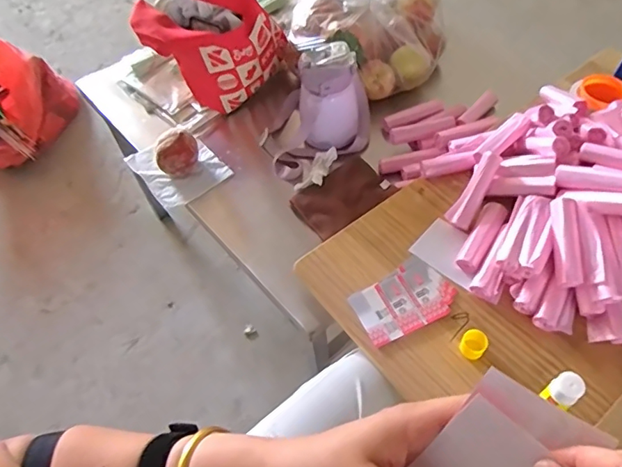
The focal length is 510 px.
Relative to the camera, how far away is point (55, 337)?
1.33 m

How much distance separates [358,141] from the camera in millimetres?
937

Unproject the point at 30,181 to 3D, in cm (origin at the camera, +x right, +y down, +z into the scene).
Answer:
(-96.0, -17.6, 176.7)

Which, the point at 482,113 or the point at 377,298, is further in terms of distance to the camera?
the point at 482,113

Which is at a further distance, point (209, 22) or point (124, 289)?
point (124, 289)

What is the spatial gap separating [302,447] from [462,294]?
1.516 ft

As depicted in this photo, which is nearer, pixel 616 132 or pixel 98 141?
pixel 616 132

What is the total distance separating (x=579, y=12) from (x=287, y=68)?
4.725 feet

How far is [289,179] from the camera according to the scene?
0.91 m

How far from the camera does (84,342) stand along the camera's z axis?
1.31 meters

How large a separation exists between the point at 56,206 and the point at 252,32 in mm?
1070

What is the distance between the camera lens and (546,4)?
76.84 inches

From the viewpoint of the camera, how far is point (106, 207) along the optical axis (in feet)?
5.31

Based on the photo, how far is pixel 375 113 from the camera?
1069mm

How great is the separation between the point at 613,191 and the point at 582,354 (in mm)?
216

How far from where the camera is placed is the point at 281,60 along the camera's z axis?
3.470 feet

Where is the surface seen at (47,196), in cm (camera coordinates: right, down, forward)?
(-86.8, -12.1, 170.0)

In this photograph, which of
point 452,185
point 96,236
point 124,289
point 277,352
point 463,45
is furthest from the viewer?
point 463,45

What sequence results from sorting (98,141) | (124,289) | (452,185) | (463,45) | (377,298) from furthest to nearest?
1. (463,45)
2. (98,141)
3. (124,289)
4. (452,185)
5. (377,298)

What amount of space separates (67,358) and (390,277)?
3.131 ft

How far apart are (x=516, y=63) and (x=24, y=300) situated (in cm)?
187.8

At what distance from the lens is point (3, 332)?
1387 mm

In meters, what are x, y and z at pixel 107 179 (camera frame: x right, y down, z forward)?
(-0.664, -0.177, 1.680)
